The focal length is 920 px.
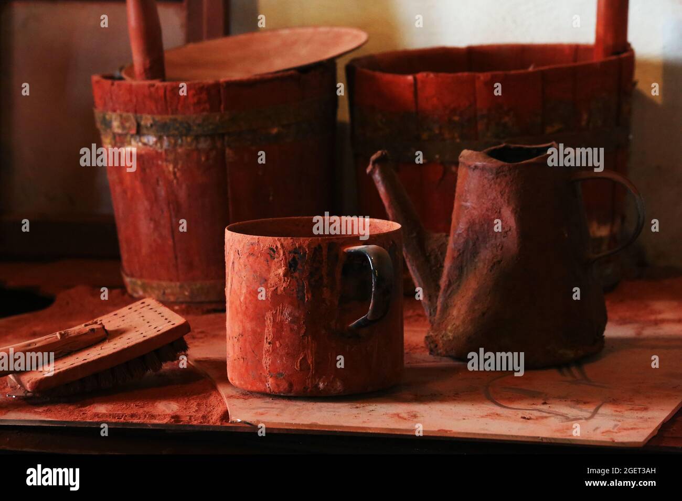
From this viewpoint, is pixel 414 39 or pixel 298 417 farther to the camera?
pixel 414 39

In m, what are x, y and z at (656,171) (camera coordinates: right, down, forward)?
(0.92, -0.23, 2.66)

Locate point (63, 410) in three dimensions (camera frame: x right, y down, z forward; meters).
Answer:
(-0.49, 0.28, 1.60)

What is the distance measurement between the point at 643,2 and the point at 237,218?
4.33 feet

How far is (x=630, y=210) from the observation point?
8.84 ft

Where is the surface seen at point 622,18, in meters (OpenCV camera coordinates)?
(0.72, -0.60, 2.35)

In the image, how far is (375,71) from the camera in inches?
98.8

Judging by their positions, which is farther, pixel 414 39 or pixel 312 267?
pixel 414 39

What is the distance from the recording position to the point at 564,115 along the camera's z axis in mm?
2215

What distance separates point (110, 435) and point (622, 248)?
3.30 ft

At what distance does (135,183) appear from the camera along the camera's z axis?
7.54 ft

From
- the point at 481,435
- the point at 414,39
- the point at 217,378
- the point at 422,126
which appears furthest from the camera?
the point at 414,39

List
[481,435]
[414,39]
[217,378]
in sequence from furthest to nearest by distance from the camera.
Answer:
[414,39] > [217,378] > [481,435]

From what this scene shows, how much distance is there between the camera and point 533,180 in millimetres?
1734

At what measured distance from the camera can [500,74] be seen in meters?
2.18

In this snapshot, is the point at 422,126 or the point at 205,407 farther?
the point at 422,126

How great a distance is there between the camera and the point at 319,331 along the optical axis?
155cm

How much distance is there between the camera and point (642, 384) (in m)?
1.66

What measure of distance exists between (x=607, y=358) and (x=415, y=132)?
0.76 meters

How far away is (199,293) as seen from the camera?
2318 mm

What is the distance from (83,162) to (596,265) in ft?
5.60

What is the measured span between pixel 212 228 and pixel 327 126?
0.42 meters

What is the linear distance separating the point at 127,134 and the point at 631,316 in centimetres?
130
